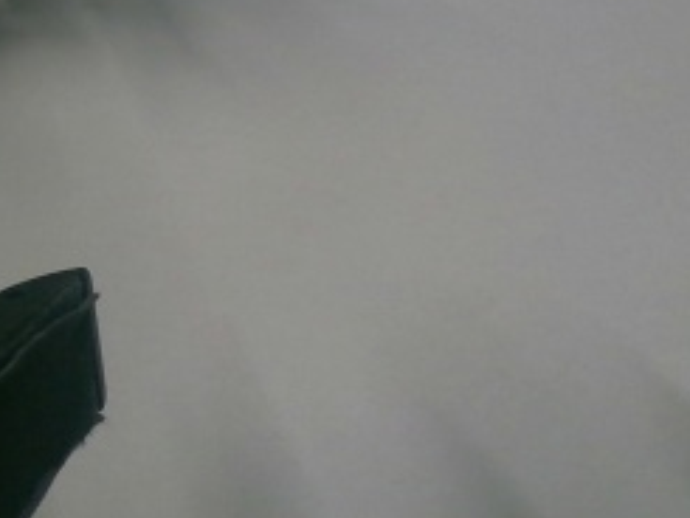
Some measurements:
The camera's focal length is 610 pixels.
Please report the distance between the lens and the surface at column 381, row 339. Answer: The depth is 16.2 cm.
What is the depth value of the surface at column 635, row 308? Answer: About 16.2 cm from the camera.
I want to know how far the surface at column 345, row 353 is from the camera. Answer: Its depth is about 15.9 cm.
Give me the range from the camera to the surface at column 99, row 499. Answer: That's 13.6 cm.
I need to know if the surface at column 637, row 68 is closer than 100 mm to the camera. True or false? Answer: False.
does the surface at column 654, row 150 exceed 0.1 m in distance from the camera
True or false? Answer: True.
